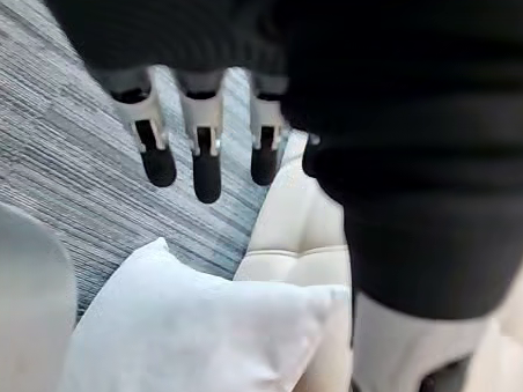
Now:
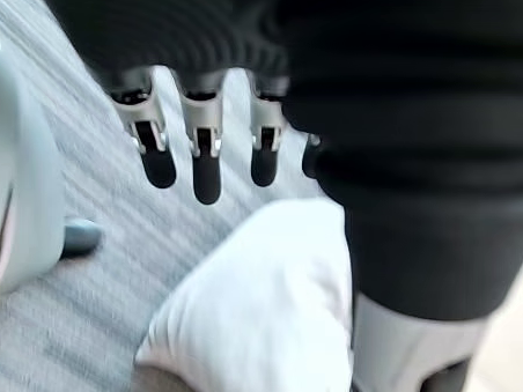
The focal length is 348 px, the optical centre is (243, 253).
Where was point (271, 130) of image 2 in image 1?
on the gripper
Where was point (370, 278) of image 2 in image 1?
on the gripper
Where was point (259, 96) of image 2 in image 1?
on the gripper
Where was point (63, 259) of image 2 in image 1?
out of view
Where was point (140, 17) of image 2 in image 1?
on the gripper
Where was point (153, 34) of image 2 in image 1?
on the gripper
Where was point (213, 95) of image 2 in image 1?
on the gripper
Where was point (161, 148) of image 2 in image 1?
on the gripper
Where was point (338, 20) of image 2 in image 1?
on the gripper
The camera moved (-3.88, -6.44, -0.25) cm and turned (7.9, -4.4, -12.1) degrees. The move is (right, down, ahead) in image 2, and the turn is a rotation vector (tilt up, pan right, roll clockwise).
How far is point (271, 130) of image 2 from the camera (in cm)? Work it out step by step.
Match in image 1: it moves with the camera, so can't triangulate
Estimated depth ≈ 15.1 cm
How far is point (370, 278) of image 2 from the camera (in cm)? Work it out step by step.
Match in image 1: it moves with the camera, so can't triangulate
Estimated depth ≈ 6.4 cm
